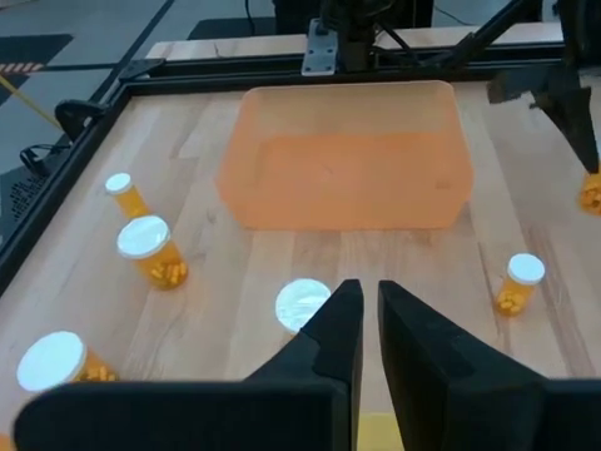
### If you numbered the white cap at x=53, y=361 and the small bottle at x=145, y=244 from left to right, which would get number 1: the small bottle at x=145, y=244 or the white cap at x=53, y=361?
A: the white cap
B: the small bottle
A

### Suppose the white cap at x=53, y=361 is to be moved into the small bottle at x=145, y=244's column of the photo. Is the needed shift toward the left?
A: yes
B: no
B

### Taking the top-left corner as the origin, which would have the minimum y pixel coordinate, the white cap at x=53, y=361 or the small bottle at x=145, y=244?
A: the small bottle
B: the white cap
A

